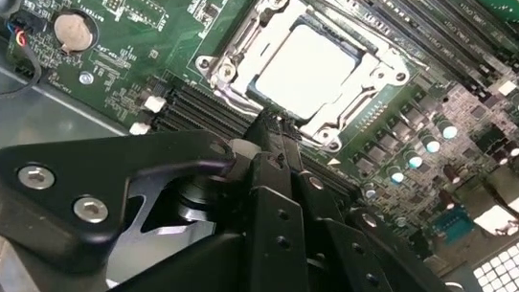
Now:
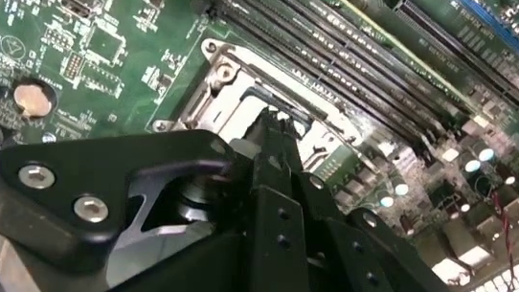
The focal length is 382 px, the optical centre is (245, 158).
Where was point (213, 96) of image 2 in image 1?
[262, 25]
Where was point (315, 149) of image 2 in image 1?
[363, 88]
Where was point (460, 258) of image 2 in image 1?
[509, 205]
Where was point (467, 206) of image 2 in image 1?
[517, 150]
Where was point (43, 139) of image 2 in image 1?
[80, 79]
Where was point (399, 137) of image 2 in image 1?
[451, 73]
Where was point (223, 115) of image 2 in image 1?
[271, 47]
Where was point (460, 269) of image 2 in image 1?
[509, 217]
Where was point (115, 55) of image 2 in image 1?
out of view
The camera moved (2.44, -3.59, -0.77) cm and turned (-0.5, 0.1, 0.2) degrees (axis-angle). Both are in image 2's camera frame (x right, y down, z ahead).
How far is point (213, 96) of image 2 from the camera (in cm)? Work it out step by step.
Match in image 1: (262, 25)
Lens distortion: small
With the camera's turn undone = (262, 25) rotated by (0.5, -0.1, -0.2) degrees = (261, 21)
Parallax in y = 21 - 96 = -75 px
Pixels from centre = 21 - 158 = -137 px
Depth = (focal length × move down - pixels from centre × move ahead) / parallax = (382 × (-3.59) - (-137) × (-0.77)) / (-75) = (-1371.38 - 105.49) / (-75) = -1476.87 / (-75) = 19.7 cm
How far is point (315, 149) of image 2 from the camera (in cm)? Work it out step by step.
Match in image 1: (363, 88)
Lens distortion: small
With the camera's turn undone = (363, 88) rotated by (0.5, -0.1, -0.2) degrees = (362, 84)
Parallax in y = 84 - 149 = -65 px
Pixels from centre = 84 - 158 = -74 px
Depth = (focal length × move down - pixels from centre × move ahead) / parallax = (382 × (-3.59) - (-74) × (-0.77)) / (-65) = (-1371.38 - 56.98) / (-65) = -1428.36 / (-65) = 22.0 cm
